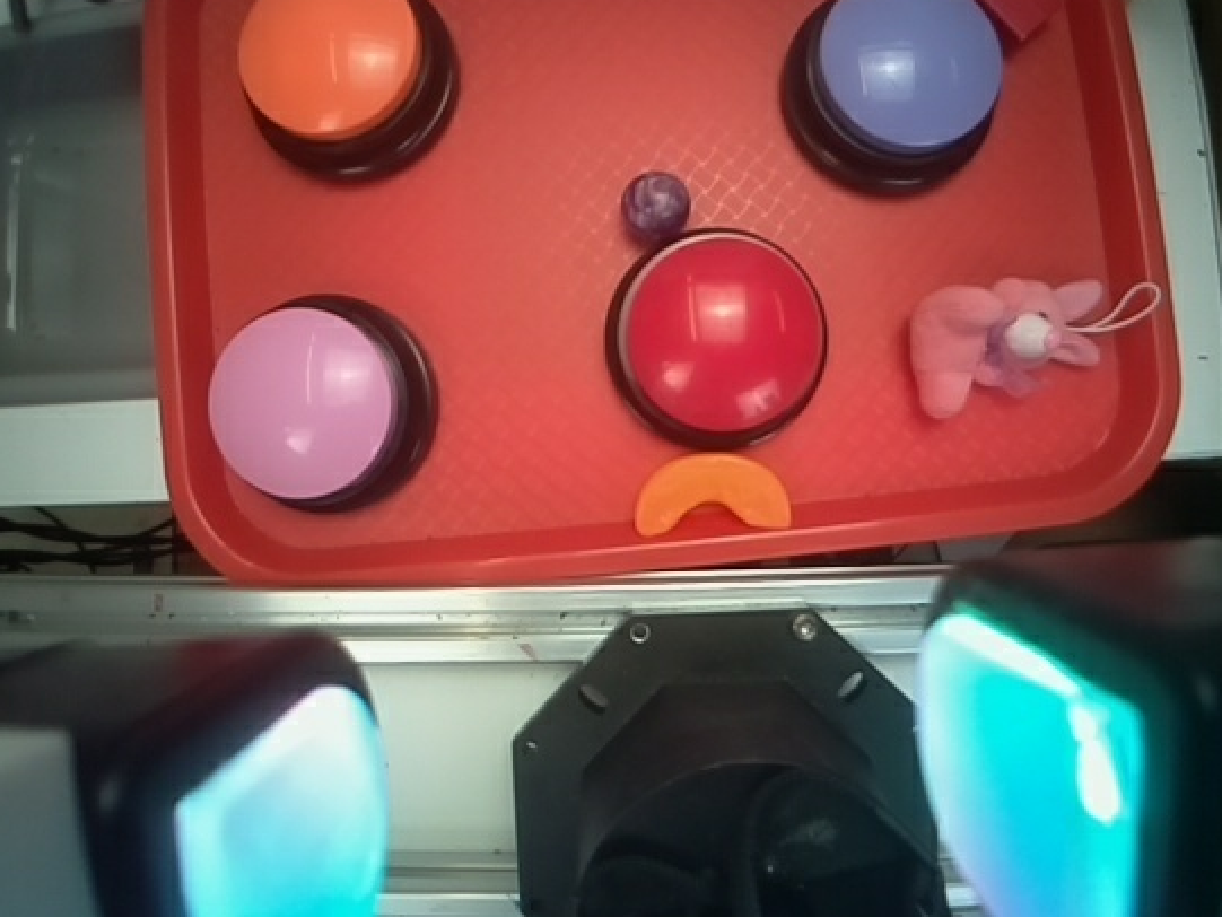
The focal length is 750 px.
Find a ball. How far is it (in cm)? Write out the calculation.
Position in the image: (653, 204)
Endpoints: (656, 172), (656, 245)
Size in the image = 245 - 172 = 73 px
Real size ≈ 2.7 cm
Depth = focal length × real size / size in the image = 750 × 2.7 / 73 = 27.7 cm
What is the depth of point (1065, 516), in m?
0.29
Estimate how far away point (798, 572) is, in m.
0.29
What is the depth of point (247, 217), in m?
0.30
